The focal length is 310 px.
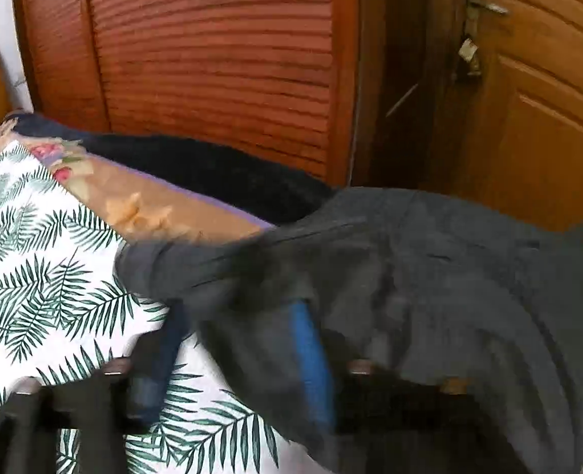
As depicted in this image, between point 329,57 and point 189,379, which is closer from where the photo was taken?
point 189,379

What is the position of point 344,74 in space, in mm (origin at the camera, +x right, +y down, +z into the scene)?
(78, -214, 375)

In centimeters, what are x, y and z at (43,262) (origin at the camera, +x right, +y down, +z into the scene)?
(-34.7, 3.9, 34.0)

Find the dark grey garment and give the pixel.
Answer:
(424, 275)

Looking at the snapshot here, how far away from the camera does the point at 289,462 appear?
0.660 feet

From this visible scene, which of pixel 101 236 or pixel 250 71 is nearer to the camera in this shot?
pixel 101 236

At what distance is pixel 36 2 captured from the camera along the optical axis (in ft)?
1.943

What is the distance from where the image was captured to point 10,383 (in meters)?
0.210

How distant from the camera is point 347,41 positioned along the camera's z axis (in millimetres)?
343

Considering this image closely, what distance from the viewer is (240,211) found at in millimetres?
404

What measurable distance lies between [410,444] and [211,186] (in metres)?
0.428

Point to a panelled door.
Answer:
(552,68)

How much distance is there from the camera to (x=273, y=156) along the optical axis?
50.9cm

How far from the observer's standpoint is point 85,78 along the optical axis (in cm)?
66.9

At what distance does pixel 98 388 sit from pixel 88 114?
38.81 inches

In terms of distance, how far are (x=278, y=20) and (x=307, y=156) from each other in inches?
8.46

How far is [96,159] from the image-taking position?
19.65 inches

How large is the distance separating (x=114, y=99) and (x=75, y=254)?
502 mm

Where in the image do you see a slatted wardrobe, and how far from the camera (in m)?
[212,27], 0.418 m

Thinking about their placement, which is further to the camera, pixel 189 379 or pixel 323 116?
pixel 323 116
